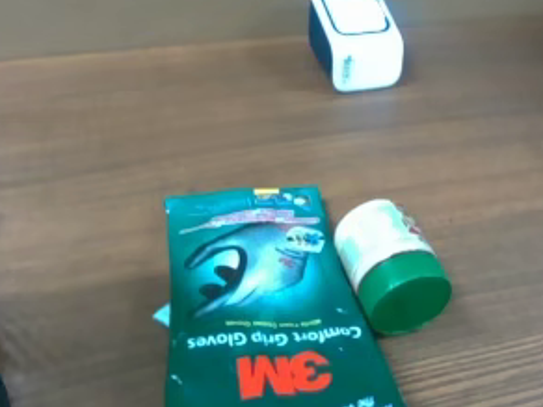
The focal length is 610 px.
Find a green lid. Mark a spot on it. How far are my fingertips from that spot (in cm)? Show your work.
Where the fingertips would meet: at (299, 403), depth ≈ 9.5 cm
Green lid: at (404, 292), depth ≈ 42.1 cm
Ahead = object depth − fingertip depth = 42.1 − 9.5 = 32.6 cm
Right of the fingertips ≈ 7.0 cm
Down from the fingertips ≈ 3.8 cm
Total distance = √(ahead² + right² + down²) = √(32.6² + 7.0² + 3.8²) = 33.6 cm
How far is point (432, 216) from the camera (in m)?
0.557
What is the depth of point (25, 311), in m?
0.452
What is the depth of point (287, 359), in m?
0.374
